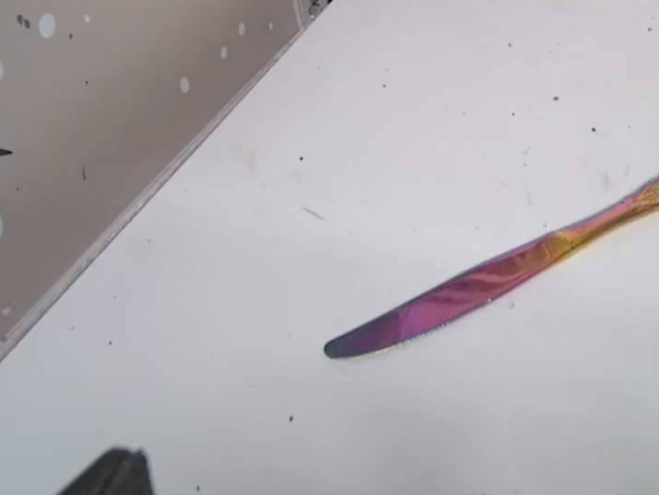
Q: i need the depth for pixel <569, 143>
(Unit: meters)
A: 0.334m
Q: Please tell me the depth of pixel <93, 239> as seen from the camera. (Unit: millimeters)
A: 428mm
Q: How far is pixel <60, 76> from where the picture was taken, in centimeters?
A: 38.1cm
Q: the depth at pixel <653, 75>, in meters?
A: 0.363m
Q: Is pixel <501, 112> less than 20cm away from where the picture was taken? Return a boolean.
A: false
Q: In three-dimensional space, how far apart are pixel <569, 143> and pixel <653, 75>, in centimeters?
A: 9.2cm
